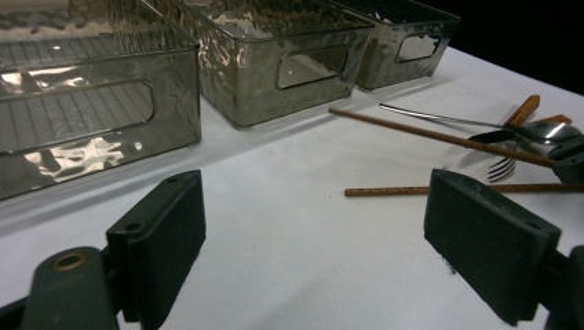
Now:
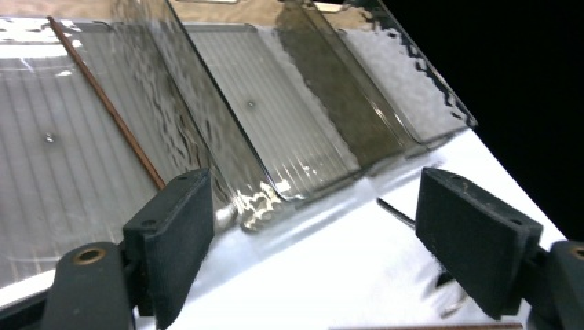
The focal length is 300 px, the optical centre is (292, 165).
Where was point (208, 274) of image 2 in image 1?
[202, 156]
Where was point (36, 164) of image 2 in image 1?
[48, 100]
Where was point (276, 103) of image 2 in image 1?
hidden
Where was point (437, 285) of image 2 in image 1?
[474, 158]
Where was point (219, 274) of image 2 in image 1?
[213, 156]
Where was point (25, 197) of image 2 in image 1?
[37, 117]
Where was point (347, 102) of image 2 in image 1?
[320, 30]
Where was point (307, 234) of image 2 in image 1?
[305, 129]
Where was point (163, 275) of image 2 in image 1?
on the gripper
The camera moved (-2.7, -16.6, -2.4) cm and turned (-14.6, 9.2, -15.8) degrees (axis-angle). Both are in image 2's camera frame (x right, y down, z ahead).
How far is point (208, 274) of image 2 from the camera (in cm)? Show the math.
Match in image 1: (202, 156)
Lens distortion: small
Without the rotation = (202, 156) rotated by (14.6, -9.2, 15.8) degrees = (158, 40)
Parallax in y = 40 − 274 = -234 px
Pixels from centre = 40 − 165 = -125 px
Depth = (focal length × move down − pixels from centre × move ahead) / parallax = (300 × (-16.6) − (-125) × (-2.4)) / (-234) = (-4980 − 300) / (-234) = -5280 / (-234) = 22.6 cm
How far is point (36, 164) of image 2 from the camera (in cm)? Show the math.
Match in image 1: (48, 100)
Lens distortion: small
Without the rotation = (48, 100) rotated by (14.6, -9.2, 15.8) degrees = (-40, -104)
Parallax in y = -104 − 164 = -268 px
Pixels from centre = -104 − 165 = -269 px
Depth = (focal length × move down − pixels from centre × move ahead) / parallax = (300 × (-16.6) − (-269) × (-2.4)) / (-268) = (-4980 − 645.6) / (-268) = -5625.6 / (-268) = 21.0 cm
